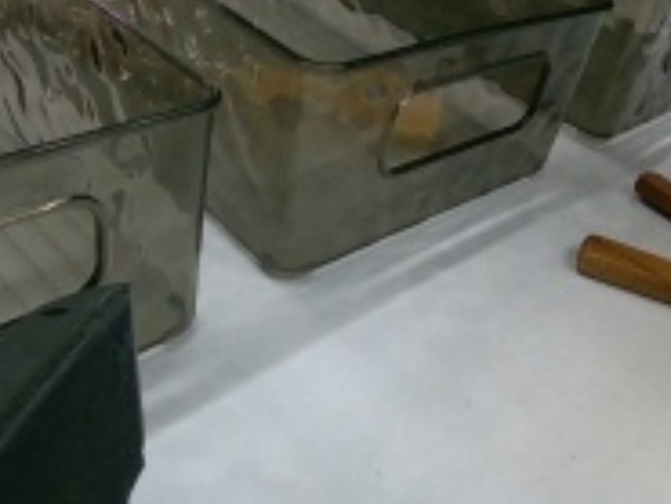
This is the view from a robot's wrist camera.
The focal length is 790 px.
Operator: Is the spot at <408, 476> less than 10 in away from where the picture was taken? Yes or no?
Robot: Yes
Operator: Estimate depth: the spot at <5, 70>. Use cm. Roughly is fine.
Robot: 28
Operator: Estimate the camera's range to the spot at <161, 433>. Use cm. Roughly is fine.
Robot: 20
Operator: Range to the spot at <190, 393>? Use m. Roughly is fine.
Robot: 0.22
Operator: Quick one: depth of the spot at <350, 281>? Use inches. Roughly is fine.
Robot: 10
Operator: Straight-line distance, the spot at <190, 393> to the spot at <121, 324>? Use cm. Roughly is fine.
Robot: 12
